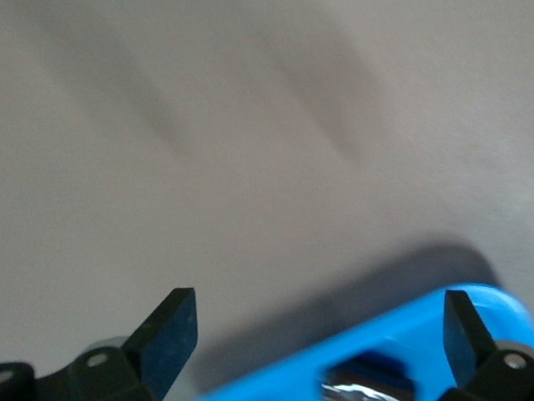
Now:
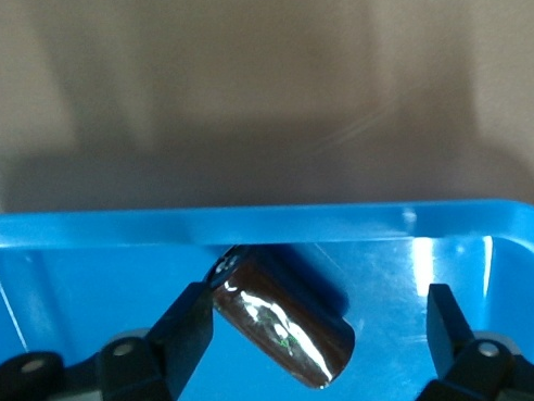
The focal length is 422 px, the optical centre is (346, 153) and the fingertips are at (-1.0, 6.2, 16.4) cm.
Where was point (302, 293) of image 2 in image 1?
[375, 376]
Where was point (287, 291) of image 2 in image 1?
[365, 379]
